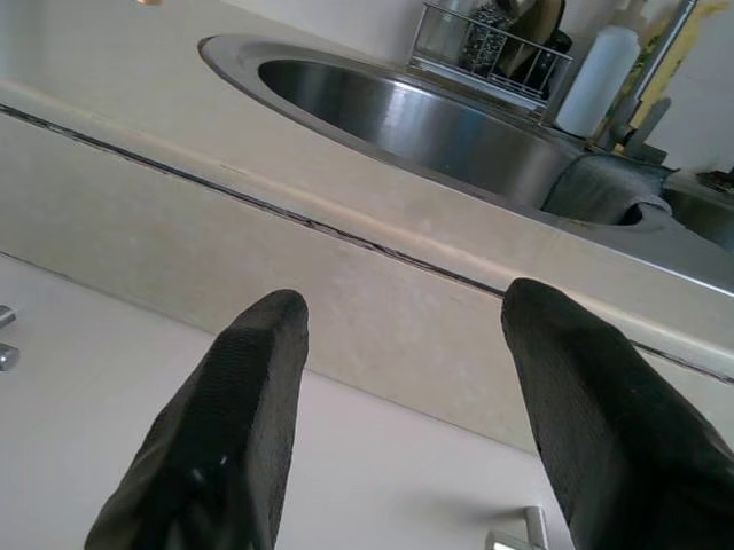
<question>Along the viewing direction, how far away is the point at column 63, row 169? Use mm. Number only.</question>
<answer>190</answer>
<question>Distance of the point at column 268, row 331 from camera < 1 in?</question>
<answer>no</answer>
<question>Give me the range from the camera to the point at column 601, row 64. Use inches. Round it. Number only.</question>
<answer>23</answer>
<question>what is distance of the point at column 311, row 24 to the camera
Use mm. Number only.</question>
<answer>692</answer>
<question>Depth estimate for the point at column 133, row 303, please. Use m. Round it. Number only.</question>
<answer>0.22</answer>
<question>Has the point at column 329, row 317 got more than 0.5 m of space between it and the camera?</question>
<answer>no</answer>
